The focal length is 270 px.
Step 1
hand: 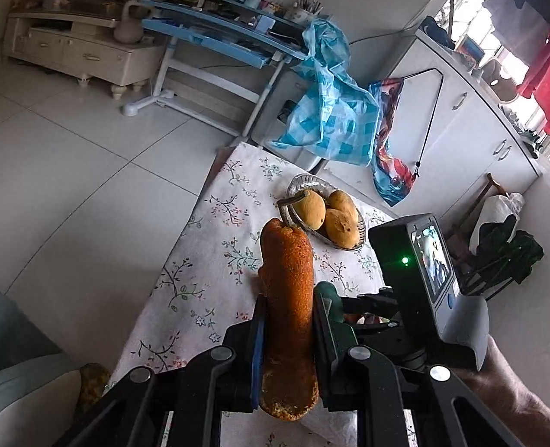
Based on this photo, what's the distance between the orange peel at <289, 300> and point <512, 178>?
1800 mm.
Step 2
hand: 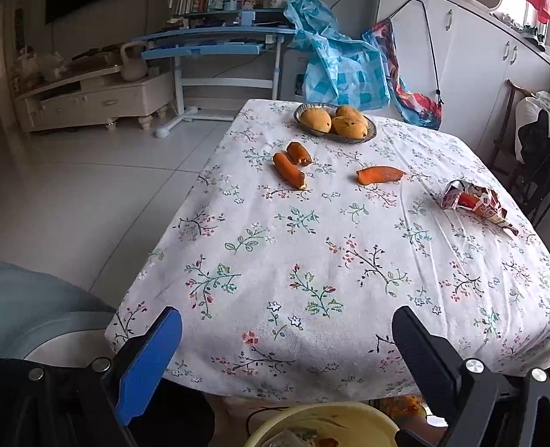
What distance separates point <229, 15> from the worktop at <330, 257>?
1560 mm.
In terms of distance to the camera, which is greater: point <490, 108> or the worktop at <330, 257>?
Point <490, 108>.
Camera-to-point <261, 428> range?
245 mm.
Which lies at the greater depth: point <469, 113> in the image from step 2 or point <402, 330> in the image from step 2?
Point <469, 113> in the image from step 2.
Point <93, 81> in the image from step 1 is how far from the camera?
1183 mm.
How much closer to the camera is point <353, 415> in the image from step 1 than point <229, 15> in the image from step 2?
955 mm.
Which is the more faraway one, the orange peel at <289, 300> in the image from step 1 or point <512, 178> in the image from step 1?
Point <512, 178> in the image from step 1.
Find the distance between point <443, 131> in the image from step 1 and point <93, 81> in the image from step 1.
2016 mm.
